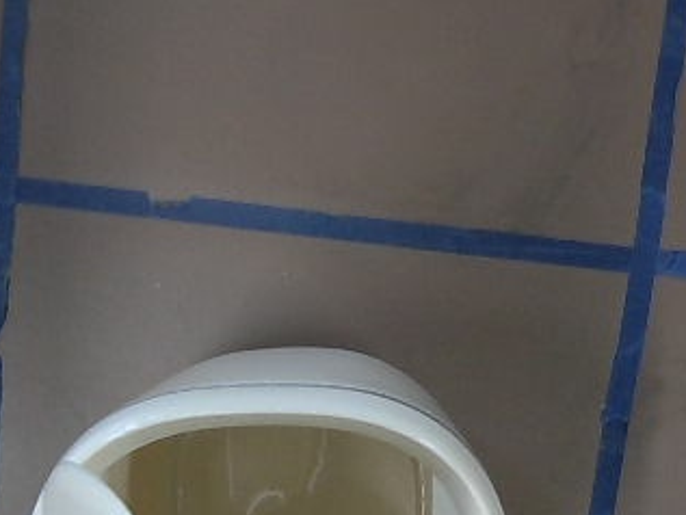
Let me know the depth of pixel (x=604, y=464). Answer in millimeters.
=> I'd say 385 mm.
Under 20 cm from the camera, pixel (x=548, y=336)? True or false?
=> False.
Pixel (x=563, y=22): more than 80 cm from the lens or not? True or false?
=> False.
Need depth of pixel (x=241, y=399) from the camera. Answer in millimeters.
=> Depth: 249 mm.
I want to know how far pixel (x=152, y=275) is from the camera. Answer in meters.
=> Looks like 0.384 m.
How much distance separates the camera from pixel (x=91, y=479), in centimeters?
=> I'd estimate 21.9 cm.
